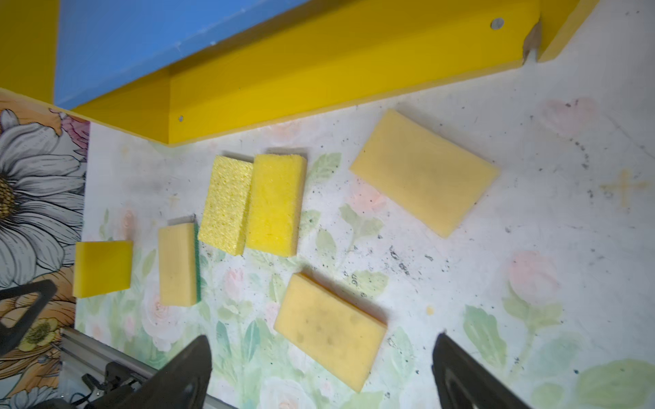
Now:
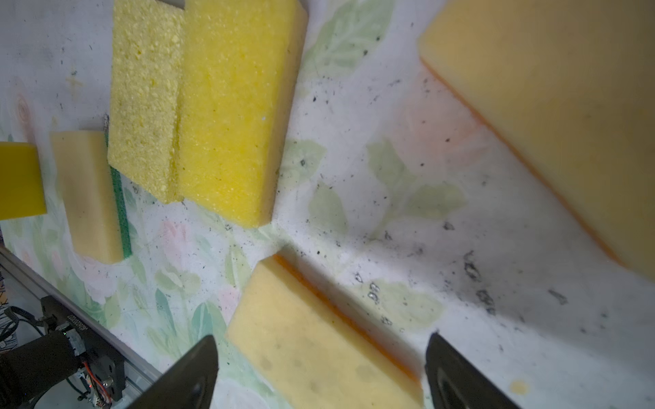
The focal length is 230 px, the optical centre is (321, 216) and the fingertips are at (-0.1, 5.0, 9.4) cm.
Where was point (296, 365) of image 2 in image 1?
[318, 330]
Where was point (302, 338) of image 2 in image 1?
[319, 311]
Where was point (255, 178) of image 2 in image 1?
[289, 230]
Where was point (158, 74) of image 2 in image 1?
[236, 190]
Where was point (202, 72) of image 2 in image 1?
[261, 187]
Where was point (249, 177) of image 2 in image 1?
[286, 230]
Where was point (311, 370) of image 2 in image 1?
[326, 330]
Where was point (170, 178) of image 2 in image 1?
[238, 240]
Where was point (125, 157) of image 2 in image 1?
[210, 233]
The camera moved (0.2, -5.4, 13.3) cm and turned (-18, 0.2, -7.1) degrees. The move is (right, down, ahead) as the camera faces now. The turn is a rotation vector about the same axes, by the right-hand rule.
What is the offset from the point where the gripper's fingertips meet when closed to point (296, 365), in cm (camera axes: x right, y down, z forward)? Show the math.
In image 1: (318, 330)
Lens distortion: small
Without the rotation = (318, 330) rotated by (18, -0.2, 7.1) degrees = (309, 249)
Shift in y = 249 - 365 = -116 px
Pixels from centre = 249 - 216 = 33 px
Depth = (focal length · move down - pixels from centre · move ahead) / shift = (230 · (-5.4) - 33 · 13.3) / (-116) = (-1242 - 438.9) / (-116) = -1680.9 / (-116) = 14.5 cm
Right of the camera ≈ -1.5 cm
Down from the camera ≈ 8.8 cm
From the fingertips = (right, down, depth) - fingertips = (-1.5, 8.8, 14.5) - (-0.1, 5.0, 9.4) = (-1.4, 3.8, 5.1) cm
Between the fingers? no
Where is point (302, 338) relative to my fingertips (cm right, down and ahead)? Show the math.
In image 1: (319, 311)
Lens distortion: small
Without the rotation = (319, 311) rotated by (18, -0.2, 7.1) degrees = (312, 233)
Shift in y = 233 - 338 = -105 px
Pixels from centre = 233 - 216 = 17 px
Depth = (focal length · move down - pixels from centre · move ahead) / shift = (230 · (-5.4) - 17 · 13.3) / (-105) = (-1242 - 226.1) / (-105) = -1468.1 / (-105) = 14.0 cm
Right of the camera ≈ -1.2 cm
Down from the camera ≈ 7.0 cm
From the fingertips = (right, down, depth) - fingertips = (-1.2, 7.0, 14.0) - (-0.1, 5.0, 9.4) = (-1.1, 2.0, 4.6) cm
Between the fingers? no
